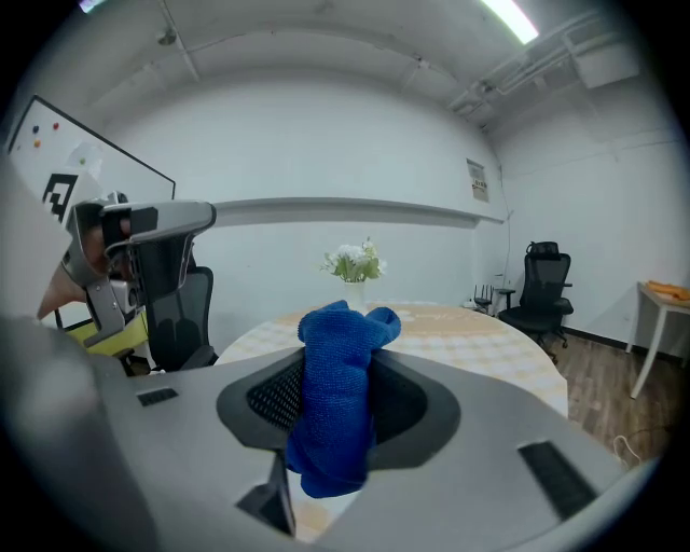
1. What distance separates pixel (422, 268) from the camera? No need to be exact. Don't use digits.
one thousand five hundred seventy-five millimetres
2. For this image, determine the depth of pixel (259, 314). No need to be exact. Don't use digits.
one thousand two hundred thirty-nine millimetres
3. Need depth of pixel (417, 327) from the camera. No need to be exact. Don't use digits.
five hundred forty-five millimetres
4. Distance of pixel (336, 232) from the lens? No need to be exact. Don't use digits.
one thousand three hundred fifty-eight millimetres
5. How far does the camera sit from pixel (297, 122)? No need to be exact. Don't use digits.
one thousand fifty-four millimetres
